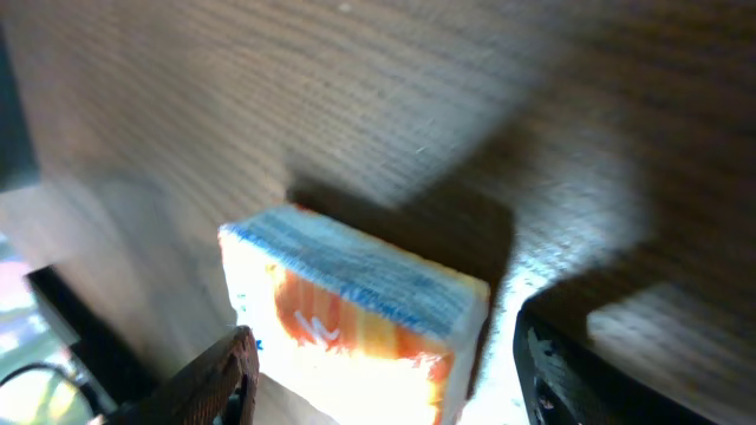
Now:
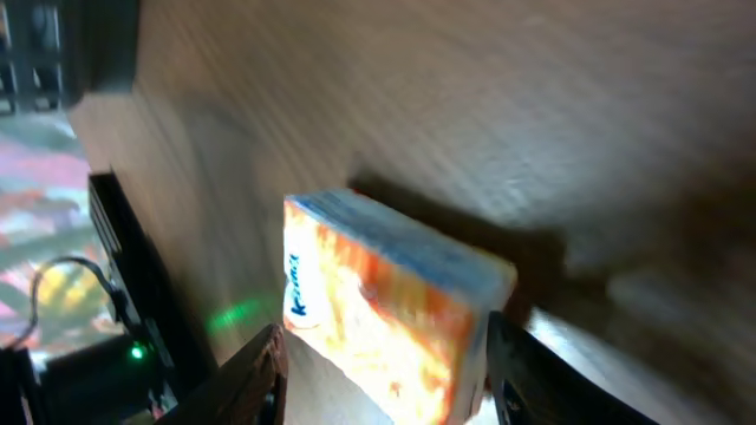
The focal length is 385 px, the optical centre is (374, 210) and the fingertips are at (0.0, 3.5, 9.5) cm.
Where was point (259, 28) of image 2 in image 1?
[127, 83]
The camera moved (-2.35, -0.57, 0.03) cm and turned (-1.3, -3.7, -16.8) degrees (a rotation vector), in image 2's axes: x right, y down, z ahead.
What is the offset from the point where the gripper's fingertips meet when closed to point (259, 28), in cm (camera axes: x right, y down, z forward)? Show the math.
In image 1: (127, 83)
Lens distortion: small
With the camera's turn undone = (127, 83) rotated by (1.3, 3.7, 16.8) degrees = (205, 17)
Parallax in x = 205 - 259 = -54 px
Pixels from centre = 205 - 374 = -169 px
Depth = (focal length × move right - pixels from centre × move ahead) / parallax = (385 × (-2.35) - (-169) × 0.03) / (-54) = (-904.75 - (-5.07)) / (-54) = -899.68 / (-54) = 16.7 cm
Right of the camera ≈ -5.1 cm
Down from the camera ≈ -8.0 cm
From the fingertips = (right, down, depth) - fingertips = (-5.1, -8.0, 16.7) - (0.0, 3.5, 9.5) = (-5.1, -11.5, 7.2) cm
Between the fingers? no
